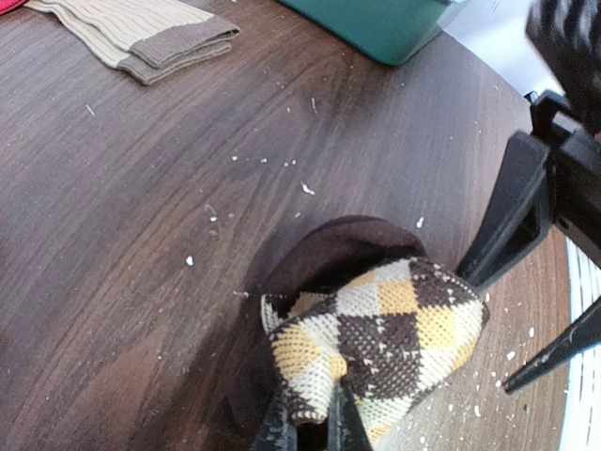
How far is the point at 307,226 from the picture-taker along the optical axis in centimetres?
14.5

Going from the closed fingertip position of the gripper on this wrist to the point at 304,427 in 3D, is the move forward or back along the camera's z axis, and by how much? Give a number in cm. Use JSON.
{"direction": "back", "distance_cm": 2.6}

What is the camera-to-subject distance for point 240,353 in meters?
0.11

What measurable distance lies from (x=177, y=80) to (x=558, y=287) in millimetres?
317

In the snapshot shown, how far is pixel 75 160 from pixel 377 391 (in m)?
0.15

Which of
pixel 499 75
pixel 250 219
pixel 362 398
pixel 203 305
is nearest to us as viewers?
pixel 362 398

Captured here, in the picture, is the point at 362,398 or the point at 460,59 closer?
the point at 362,398

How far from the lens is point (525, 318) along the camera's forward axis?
0.18 metres

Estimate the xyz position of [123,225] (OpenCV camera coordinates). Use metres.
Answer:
(-0.076, -0.004, 0.115)

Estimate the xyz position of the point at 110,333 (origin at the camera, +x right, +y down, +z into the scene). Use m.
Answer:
(-0.073, 0.036, 0.097)

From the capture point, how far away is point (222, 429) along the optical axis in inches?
3.83

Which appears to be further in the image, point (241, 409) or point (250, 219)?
point (250, 219)

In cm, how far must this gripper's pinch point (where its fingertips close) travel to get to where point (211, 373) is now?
3.9

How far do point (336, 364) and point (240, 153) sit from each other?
10.8cm

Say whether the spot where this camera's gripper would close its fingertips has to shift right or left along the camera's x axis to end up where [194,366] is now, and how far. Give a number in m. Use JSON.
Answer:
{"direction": "left", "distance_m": 0.043}

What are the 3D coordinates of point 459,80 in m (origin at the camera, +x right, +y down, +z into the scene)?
(0.163, -0.167, 0.288)

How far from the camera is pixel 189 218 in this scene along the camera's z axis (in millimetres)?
127

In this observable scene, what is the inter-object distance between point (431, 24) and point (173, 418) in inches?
11.31

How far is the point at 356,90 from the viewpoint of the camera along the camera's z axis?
0.673 ft

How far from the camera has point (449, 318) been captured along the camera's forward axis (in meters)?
0.09

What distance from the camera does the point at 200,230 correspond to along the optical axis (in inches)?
4.99

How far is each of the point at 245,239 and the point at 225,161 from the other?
4.1 cm

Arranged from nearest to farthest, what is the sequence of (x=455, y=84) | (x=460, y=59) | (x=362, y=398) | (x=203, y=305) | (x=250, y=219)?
(x=362, y=398)
(x=203, y=305)
(x=250, y=219)
(x=455, y=84)
(x=460, y=59)

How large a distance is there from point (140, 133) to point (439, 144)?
0.20 meters

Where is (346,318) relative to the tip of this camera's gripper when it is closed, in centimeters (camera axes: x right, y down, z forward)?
(1.0, -2.8, -0.2)

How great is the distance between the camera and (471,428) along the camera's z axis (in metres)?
0.13
